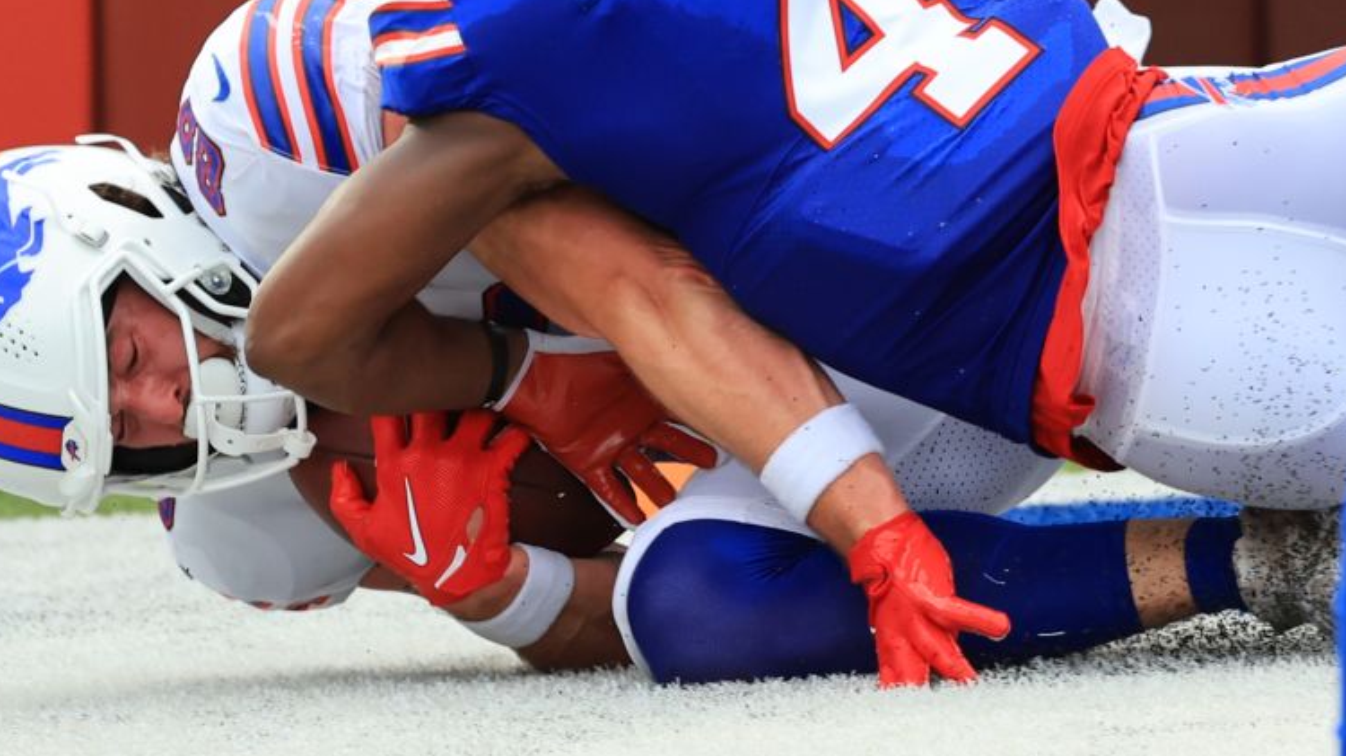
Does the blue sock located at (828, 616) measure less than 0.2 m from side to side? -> Yes.
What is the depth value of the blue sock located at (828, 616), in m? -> Measured from the camera, the blue sock located at (828, 616) is 2.53 m away.
